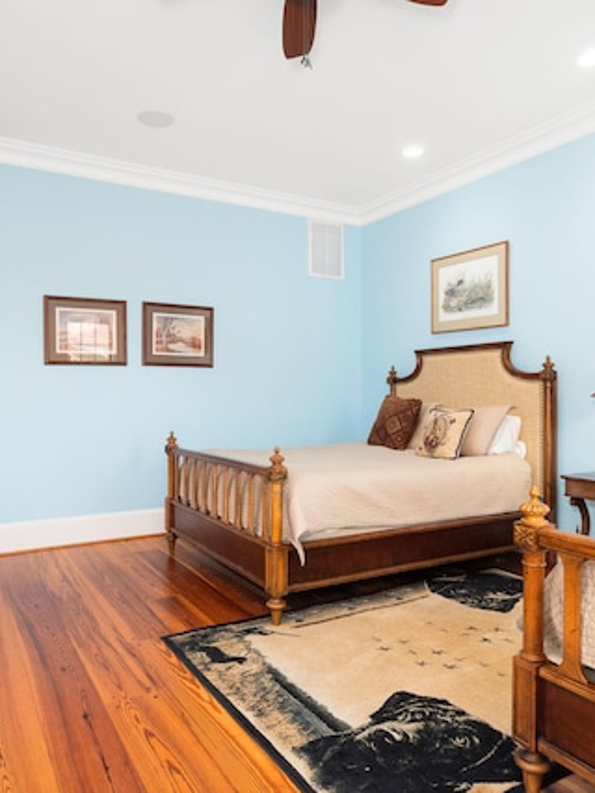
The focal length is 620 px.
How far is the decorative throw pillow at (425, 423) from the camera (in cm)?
436.1
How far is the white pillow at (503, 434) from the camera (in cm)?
398.3
